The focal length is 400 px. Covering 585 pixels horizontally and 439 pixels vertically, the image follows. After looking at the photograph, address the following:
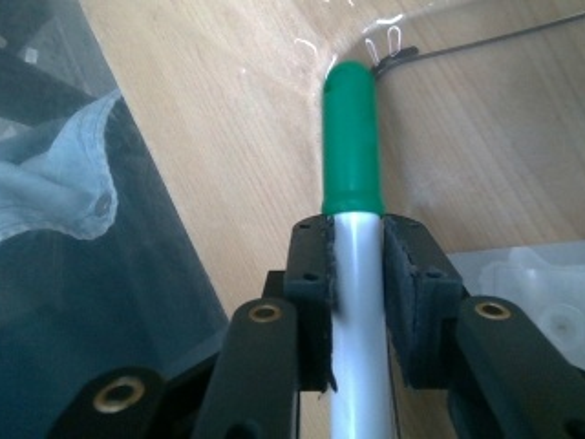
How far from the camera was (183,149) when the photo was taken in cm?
16.3

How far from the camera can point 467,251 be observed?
0.383 feet

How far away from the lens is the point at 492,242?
0.373ft

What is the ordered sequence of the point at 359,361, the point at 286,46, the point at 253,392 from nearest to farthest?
1. the point at 253,392
2. the point at 359,361
3. the point at 286,46

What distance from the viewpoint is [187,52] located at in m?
0.160

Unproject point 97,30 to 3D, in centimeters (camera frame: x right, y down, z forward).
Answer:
(-8.5, -8.3, 18.1)

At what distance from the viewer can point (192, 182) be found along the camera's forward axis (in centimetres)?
16.2

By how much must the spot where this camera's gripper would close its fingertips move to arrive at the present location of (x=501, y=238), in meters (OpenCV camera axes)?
(0.044, -0.001, 0.001)

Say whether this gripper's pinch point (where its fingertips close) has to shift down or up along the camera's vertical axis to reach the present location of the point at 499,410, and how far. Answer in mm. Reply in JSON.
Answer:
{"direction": "down", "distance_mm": 20}

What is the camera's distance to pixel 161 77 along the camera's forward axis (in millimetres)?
166

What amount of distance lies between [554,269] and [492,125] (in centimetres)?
4.5

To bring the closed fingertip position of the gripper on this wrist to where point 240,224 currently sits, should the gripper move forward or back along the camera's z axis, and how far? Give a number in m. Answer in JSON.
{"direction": "forward", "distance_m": 0.041}

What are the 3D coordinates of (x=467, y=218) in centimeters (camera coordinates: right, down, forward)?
(5.3, 0.0, 11.6)

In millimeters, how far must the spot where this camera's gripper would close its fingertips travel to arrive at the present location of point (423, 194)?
29

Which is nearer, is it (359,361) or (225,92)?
(359,361)

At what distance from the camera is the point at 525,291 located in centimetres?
11.0

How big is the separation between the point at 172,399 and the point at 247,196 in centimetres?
9.6

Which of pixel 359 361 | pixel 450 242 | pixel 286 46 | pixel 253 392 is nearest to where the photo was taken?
pixel 253 392

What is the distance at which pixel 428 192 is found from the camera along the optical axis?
121 millimetres

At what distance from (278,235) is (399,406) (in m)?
0.070

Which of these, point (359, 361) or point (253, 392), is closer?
point (253, 392)

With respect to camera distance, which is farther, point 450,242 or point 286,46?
point 286,46

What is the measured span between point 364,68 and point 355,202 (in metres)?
0.054

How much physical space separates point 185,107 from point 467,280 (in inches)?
4.84

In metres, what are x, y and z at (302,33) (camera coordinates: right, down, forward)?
(0.004, -0.065, 0.139)

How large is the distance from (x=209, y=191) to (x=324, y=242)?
0.268ft

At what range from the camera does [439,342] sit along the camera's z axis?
0.073 metres
